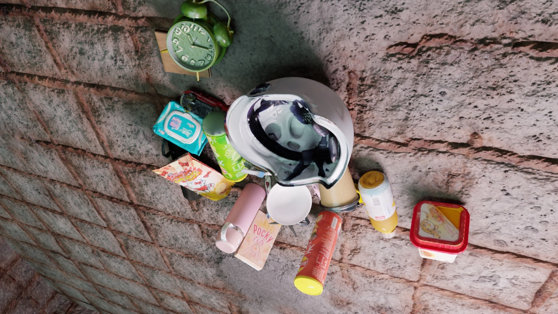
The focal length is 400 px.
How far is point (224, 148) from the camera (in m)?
0.91
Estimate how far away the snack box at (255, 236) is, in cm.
115.0
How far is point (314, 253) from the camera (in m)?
0.98
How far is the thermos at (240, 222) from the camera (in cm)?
105.6
